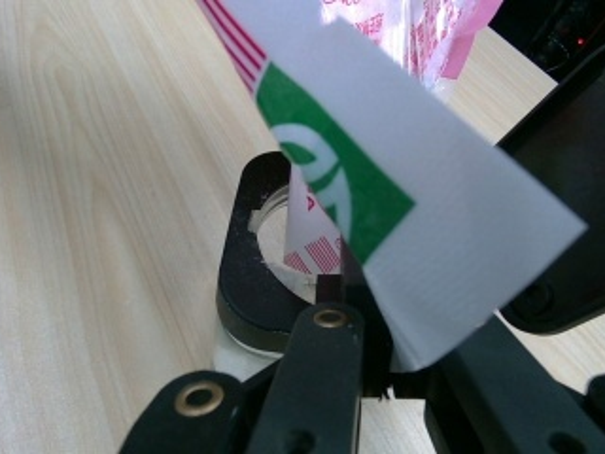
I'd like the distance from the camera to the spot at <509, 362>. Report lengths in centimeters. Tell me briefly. The spot at <509, 362> is at a depth of 6.3 centimeters.
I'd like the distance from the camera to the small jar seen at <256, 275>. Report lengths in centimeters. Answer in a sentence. The small jar seen at <256, 275> is at a depth of 12.2 centimeters.
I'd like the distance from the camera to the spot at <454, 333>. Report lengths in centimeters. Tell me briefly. The spot at <454, 333> is at a depth of 6.3 centimeters.
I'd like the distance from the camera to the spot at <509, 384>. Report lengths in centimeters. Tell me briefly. The spot at <509, 384> is at a depth of 5.8 centimeters.
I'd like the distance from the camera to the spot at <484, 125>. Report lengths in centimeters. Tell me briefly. The spot at <484, 125> is at a depth of 37.6 centimeters.
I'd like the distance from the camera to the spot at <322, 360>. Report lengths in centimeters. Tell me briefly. The spot at <322, 360> is at a depth of 6.5 centimeters.
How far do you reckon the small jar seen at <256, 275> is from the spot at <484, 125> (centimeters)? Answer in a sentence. The 3D distance between the small jar seen at <256, 275> and the spot at <484, 125> comes to 33.4 centimeters.
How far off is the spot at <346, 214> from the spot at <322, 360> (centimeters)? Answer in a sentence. The 3D distance between the spot at <322, 360> and the spot at <346, 214> comes to 2.4 centimeters.
